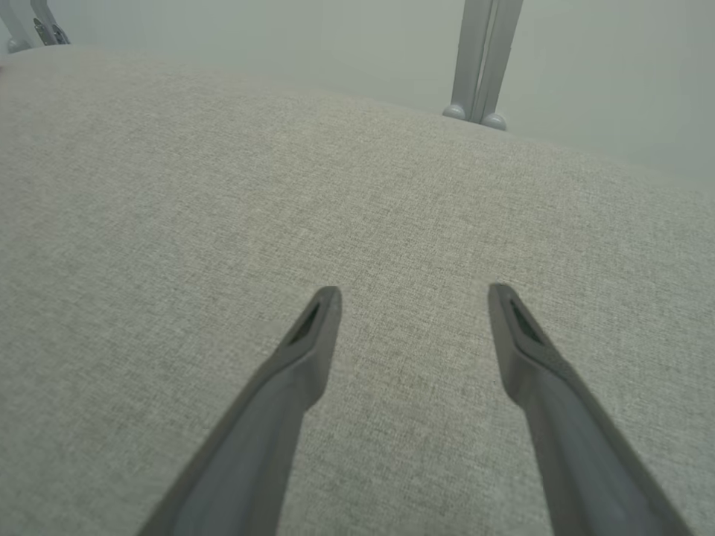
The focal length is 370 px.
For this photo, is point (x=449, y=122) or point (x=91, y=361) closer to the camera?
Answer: point (x=91, y=361)
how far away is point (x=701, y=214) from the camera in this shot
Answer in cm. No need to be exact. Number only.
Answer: 23
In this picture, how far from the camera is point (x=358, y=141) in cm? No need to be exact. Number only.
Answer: 28
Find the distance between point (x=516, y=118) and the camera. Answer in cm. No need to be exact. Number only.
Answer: 56
